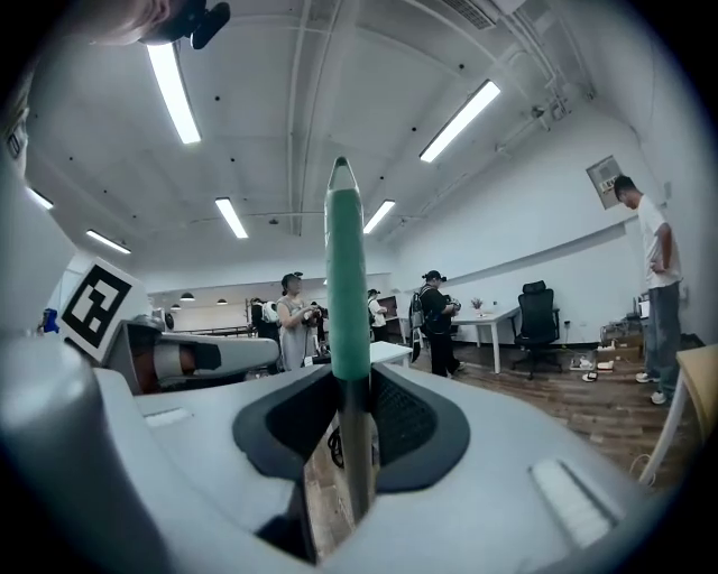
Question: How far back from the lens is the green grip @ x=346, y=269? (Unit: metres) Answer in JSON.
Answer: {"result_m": 0.09}

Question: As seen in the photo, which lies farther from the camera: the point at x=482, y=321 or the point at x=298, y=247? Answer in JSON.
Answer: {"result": "point at x=298, y=247"}

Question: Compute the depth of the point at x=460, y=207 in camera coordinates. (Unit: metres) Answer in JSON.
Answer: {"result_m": 2.88}

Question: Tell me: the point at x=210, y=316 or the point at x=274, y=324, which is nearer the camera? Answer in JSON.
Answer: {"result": "point at x=274, y=324"}

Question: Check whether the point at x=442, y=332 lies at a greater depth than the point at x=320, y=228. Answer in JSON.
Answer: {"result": false}

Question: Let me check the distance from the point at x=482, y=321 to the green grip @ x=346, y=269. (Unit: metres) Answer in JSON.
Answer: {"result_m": 2.56}

